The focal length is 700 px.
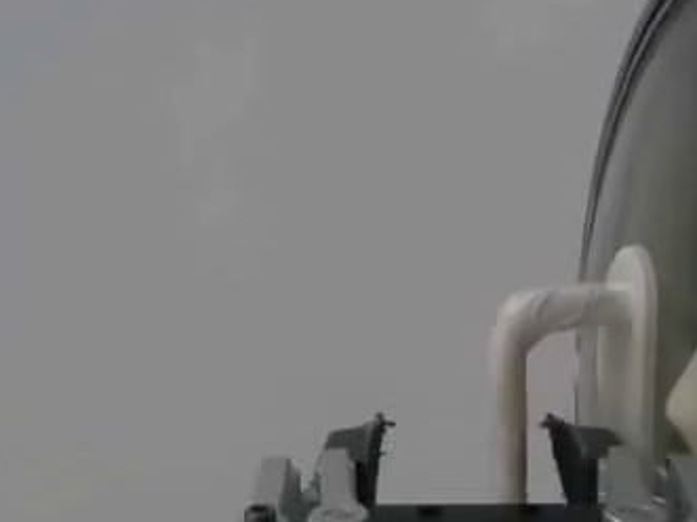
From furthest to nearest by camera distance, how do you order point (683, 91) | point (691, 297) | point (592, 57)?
point (592, 57) > point (691, 297) > point (683, 91)

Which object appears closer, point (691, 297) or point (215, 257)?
point (691, 297)

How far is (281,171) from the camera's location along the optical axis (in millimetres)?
565

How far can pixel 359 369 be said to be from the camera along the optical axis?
552 millimetres

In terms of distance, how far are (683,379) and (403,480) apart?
0.323 meters

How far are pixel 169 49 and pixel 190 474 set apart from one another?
0.337 metres

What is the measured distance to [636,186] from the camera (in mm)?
268

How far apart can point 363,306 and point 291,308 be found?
5.7cm

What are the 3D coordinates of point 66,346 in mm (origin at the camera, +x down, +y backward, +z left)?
(67, -568, 218)

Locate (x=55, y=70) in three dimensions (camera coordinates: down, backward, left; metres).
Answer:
(-0.151, -0.583, 0.230)

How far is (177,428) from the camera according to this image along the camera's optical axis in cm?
55.8

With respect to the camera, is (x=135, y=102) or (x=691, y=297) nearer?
(x=691, y=297)

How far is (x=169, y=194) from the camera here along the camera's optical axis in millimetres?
570

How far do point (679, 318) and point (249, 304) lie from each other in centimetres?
34.9

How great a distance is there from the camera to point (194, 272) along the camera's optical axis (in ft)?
1.854

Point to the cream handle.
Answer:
[512,375]

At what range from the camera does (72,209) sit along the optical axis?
0.574 metres

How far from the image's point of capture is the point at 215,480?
0.554 meters
